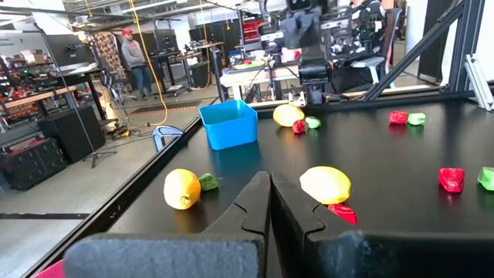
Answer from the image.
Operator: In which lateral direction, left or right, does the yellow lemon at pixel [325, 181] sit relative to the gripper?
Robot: Right.
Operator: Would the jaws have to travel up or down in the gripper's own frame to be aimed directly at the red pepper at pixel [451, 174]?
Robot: Down.
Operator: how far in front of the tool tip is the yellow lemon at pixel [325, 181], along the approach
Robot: 18.7 centimeters.
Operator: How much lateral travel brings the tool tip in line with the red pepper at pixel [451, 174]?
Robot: 25.1 centimeters to the right.
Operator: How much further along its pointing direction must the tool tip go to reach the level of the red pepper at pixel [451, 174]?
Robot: 18.9 centimeters.
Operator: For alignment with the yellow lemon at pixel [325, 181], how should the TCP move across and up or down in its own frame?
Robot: 8.7 centimeters to the right and 10.3 centimeters down.
